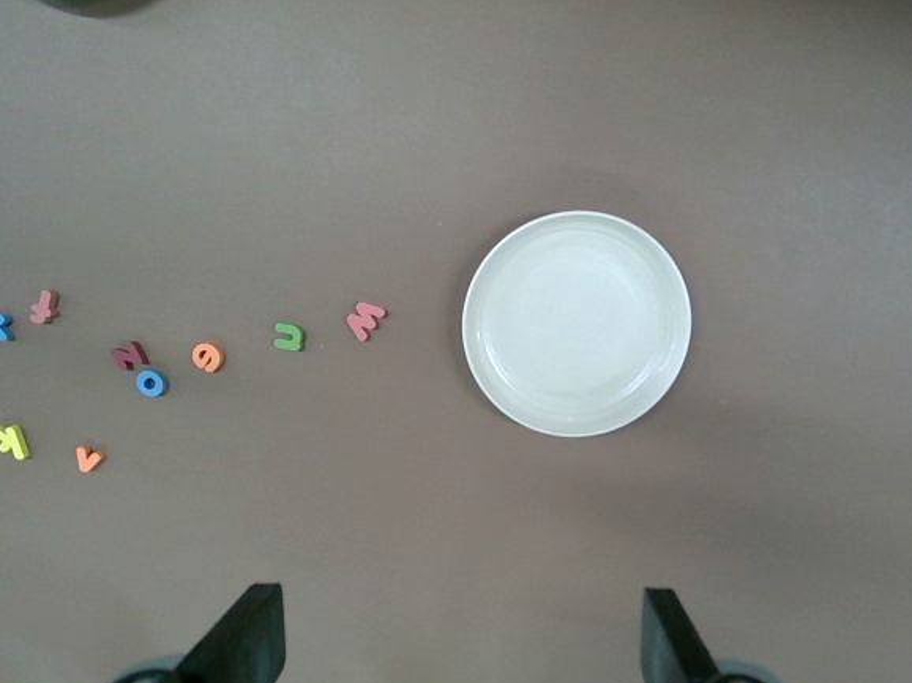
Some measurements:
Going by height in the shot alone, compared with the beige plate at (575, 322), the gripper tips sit lower.
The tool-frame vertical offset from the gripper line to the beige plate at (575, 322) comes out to 6.6 cm up.
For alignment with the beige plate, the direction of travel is right.
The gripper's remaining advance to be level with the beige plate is 39.4 cm.
